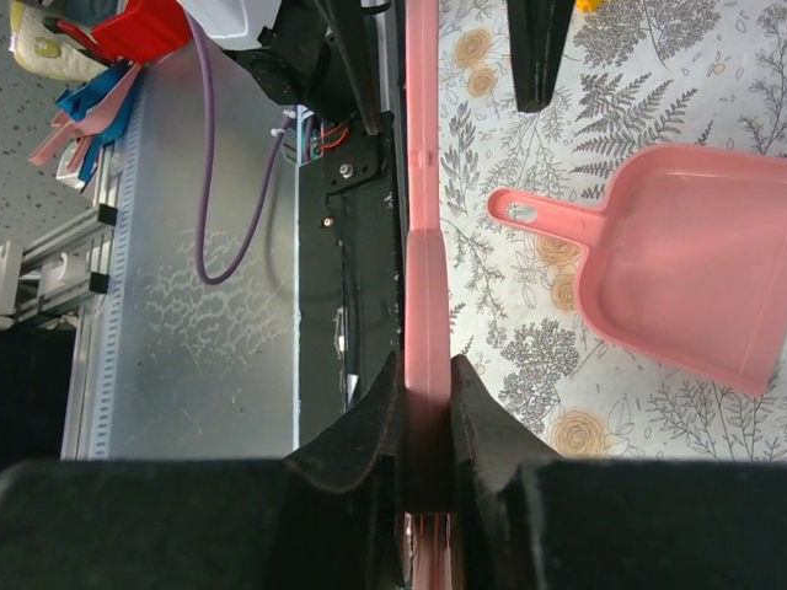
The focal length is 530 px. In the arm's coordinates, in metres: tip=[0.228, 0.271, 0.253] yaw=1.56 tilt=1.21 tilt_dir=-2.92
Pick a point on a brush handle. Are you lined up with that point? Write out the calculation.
Brush handle: pixel (424, 283)
Where the gripper would land, going straight down: (633, 412)
Offset right in the picture ≈ 0.012 m (measured parallel to the ground, though from here the point appears left of the landing spot)
Offset up in the picture ≈ 0.017 m
Picture right, in the arm's axes = (cos(yaw), sin(yaw)) = (cos(1.56), sin(1.56)) = (0.011, 1.000)
Picture up, in the arm's axes = (-sin(yaw), cos(yaw)) = (-1.000, 0.011)
Move = offset right * picture right + offset up * picture up = 0.012 * (0.011, 1.000) + 0.017 * (-1.000, 0.011) = (-0.017, 0.012) m
Target = tip + move = (0.228, 0.271) + (-0.017, 0.012) = (0.211, 0.283) m
Distance to move = sqrt((-0.017)^2 + 0.012^2) = 0.021 m
Lined up (within 0.02 m)? 0.021 >= 0.02, so no
